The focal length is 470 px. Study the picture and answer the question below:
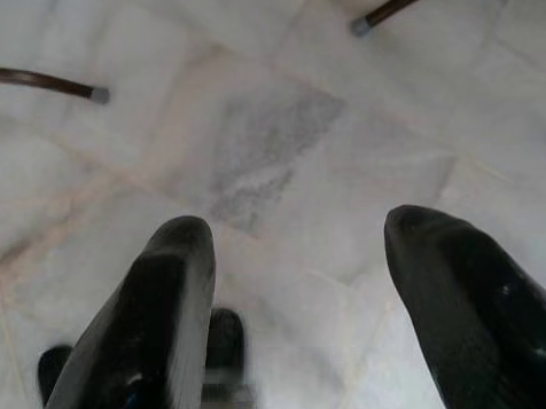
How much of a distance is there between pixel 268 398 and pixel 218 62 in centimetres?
50.7

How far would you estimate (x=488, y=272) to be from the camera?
69 mm

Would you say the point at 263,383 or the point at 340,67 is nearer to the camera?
the point at 263,383

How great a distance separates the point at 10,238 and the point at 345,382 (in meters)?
0.531

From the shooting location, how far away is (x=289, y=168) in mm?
696

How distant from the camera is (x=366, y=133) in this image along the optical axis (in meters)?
0.702

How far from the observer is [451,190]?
0.686 m

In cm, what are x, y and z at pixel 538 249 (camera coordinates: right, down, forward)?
(37.5, 6.3, 67.2)

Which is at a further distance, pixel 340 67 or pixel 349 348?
pixel 340 67

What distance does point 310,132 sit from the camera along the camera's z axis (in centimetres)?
70.4

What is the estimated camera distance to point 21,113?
731mm

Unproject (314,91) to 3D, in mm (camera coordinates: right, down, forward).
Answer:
(65, -176, 715)

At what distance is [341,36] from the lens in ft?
2.409

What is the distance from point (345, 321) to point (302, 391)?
4.37 inches

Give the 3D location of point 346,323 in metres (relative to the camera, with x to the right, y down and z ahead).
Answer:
(0.103, 0.166, 0.660)

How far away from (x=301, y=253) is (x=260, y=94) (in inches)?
9.96

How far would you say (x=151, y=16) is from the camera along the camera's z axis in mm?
769

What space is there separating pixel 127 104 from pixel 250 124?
0.200 metres

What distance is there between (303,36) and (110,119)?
1.102 feet

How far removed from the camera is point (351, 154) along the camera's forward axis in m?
0.697
